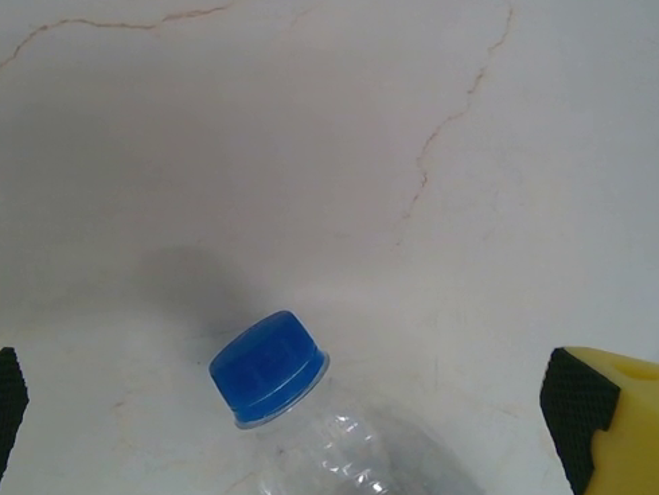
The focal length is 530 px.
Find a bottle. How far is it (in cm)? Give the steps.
Pixel: (319, 448)
Opposite edges: (255, 443), (355, 401)
Span in the image = √((355 - 255)² + (443 - 401)²) = 108 px
True span ≈ 3.9 cm
Distance = focal length · true span / span in the image = 530 · 3.9 / 108 = 19.1 cm
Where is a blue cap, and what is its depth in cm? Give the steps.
Pixel: (275, 361)
Opposite edges: (226, 401), (309, 335)
Span in the image = √((309 - 226)² + (401 - 335)²) = 106 px
True span ≈ 2.9 cm
Distance = focal length · true span / span in the image = 530 · 2.9 / 106 = 14.5 cm
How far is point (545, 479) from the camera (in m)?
0.205
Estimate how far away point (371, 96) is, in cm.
22.2
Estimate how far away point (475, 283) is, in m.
0.217
